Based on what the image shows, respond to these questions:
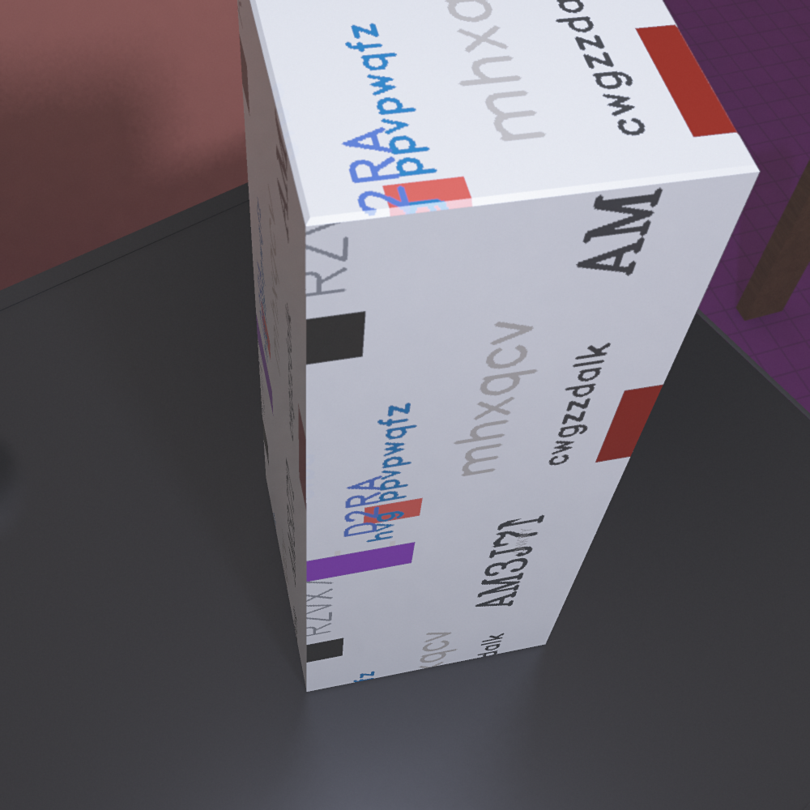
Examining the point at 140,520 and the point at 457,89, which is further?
the point at 140,520

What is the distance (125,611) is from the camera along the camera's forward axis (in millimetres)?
326

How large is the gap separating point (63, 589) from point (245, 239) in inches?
5.81

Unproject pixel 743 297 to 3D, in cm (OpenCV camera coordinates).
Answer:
(58.1, -18.4, 191.1)

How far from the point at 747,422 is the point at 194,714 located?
205mm

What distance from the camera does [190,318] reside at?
38.8 centimetres

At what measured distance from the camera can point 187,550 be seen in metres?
0.34

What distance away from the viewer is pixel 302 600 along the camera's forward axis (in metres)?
0.28

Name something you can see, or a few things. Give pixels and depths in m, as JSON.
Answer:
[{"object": "box", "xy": [466, 300], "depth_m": 0.182}]

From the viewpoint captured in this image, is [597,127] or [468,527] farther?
[468,527]

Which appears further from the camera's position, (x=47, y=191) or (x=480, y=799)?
(x=47, y=191)

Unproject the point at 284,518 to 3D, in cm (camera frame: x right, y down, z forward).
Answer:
(-3.2, 3.0, 29.7)

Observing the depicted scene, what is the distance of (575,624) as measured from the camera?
13.13 inches

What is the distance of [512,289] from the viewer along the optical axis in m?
0.18

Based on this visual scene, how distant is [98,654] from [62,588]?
24 mm

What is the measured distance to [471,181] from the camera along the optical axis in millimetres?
166

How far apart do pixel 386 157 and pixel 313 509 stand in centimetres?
8.6

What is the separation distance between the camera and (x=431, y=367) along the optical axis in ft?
0.64
